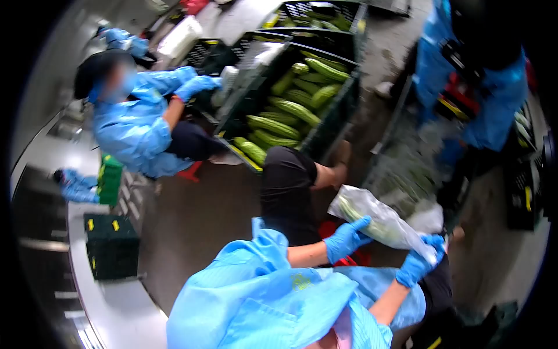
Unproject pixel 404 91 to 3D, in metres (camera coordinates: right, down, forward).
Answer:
(0.451, -0.316, 0.497)

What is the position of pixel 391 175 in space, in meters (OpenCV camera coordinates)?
(0.463, -0.005, 0.664)

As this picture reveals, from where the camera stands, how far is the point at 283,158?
464 mm

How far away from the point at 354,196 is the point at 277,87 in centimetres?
64.8

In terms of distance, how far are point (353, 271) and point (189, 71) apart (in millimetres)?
1116

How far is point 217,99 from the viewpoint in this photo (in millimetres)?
949

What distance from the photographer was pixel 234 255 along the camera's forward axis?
0.29 metres

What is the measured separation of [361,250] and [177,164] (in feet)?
2.97

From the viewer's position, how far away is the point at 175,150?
2.013ft

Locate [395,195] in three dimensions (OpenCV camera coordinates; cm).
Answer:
(47.9, 7.9, 65.3)

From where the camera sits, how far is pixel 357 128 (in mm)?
861

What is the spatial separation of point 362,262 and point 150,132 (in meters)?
0.96

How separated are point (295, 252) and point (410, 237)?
29.5 cm

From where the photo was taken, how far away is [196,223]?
1322 millimetres

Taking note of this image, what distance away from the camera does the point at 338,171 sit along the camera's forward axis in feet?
2.28

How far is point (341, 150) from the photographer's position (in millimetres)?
796

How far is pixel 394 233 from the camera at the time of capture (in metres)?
0.38

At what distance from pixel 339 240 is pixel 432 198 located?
51.4cm
